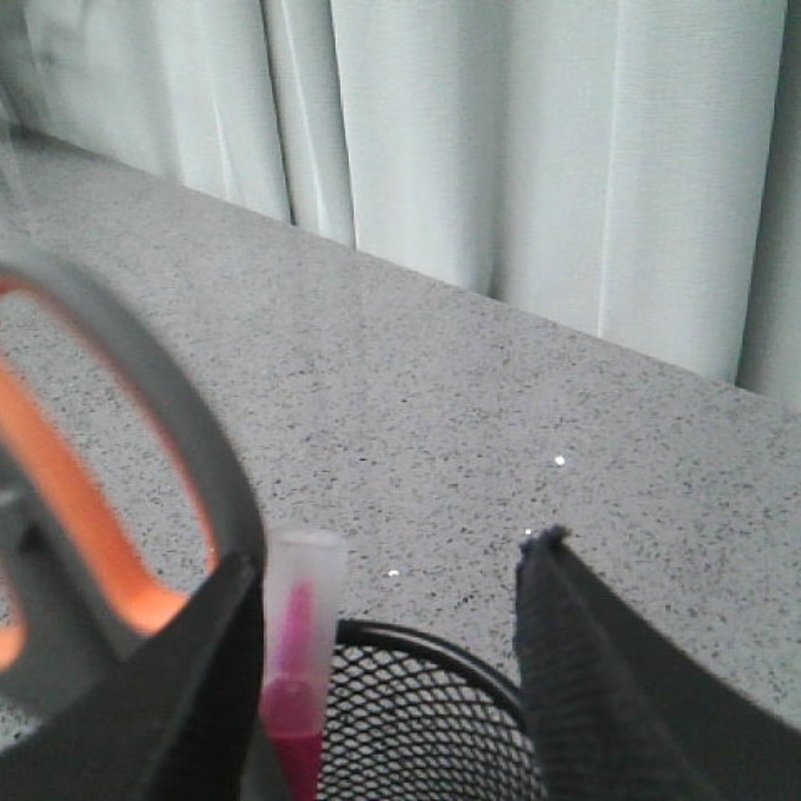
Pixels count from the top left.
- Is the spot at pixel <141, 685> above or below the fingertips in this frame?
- below
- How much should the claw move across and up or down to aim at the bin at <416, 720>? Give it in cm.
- right: 0.4 centimetres, down: 4.9 centimetres
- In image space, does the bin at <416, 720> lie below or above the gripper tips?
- below
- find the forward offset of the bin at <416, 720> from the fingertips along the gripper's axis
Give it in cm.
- about 3.1 centimetres
